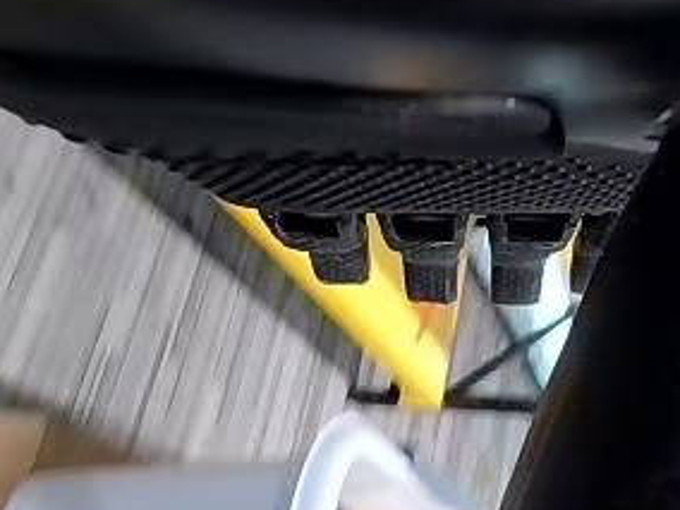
Q: Estimate how far from the lens the spot at x=185, y=228 is. (in cm) Round it.
A: The estimated depth of the spot at x=185, y=228 from the camera is 111 centimeters.
Q: Where along the depth axis is the spot at x=161, y=75, counting from the camera? (in cm) Round it.
A: The picture puts the spot at x=161, y=75 at a depth of 7 centimeters.
Q: Tell me the distance from the camera to the spot at x=190, y=334. (in cm) Round it.
A: The picture puts the spot at x=190, y=334 at a depth of 110 centimeters.
